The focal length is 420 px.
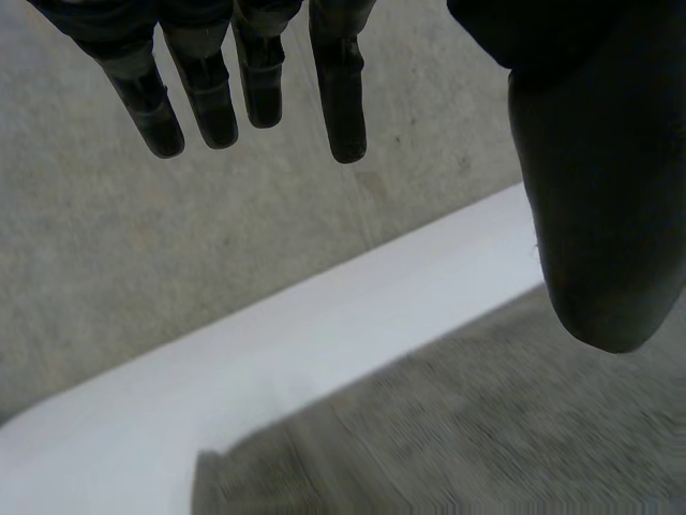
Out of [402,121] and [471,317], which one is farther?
[402,121]

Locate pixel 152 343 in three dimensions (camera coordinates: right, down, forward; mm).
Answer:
(-267, 115, 583)

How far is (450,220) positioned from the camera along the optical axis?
2.268 ft

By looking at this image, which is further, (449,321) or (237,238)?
(237,238)

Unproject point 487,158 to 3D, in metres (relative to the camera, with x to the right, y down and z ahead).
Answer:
(0.252, -0.181, 0.740)

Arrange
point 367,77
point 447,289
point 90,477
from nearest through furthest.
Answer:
point 90,477 → point 447,289 → point 367,77

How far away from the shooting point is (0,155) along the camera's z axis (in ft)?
1.605

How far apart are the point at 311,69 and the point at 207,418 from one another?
0.483 metres

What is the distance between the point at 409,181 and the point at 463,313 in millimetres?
356

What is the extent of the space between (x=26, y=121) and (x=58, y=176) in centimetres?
6.8

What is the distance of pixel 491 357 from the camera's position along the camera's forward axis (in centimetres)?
30.4

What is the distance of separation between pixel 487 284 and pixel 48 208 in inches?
20.65

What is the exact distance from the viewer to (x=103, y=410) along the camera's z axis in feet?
1.491

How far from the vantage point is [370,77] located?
2.097 feet

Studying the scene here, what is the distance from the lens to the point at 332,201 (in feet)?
2.126

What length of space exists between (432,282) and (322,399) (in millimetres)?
207

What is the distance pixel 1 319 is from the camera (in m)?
0.515

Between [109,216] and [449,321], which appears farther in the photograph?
[109,216]

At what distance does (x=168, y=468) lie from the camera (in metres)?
0.317

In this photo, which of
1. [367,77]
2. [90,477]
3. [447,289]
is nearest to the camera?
[90,477]

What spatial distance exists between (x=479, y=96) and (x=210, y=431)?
65.8 cm

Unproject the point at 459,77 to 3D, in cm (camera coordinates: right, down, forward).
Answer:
(19.1, -30.4, 69.5)

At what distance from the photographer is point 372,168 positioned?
2.177ft
